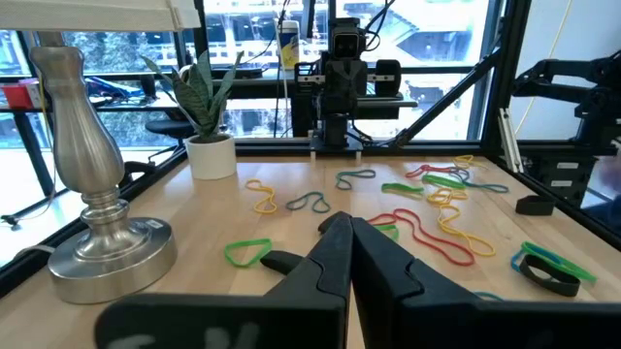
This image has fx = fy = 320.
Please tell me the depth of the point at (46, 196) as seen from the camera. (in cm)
Its depth is about 251.1 cm.

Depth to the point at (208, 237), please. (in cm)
Around 43.4 cm.

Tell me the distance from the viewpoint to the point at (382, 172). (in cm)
Depth: 65.6 cm.

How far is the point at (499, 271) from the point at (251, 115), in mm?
Best guess: 2247 mm.

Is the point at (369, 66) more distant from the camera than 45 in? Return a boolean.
false

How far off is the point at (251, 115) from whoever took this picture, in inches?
That's 95.1 in.

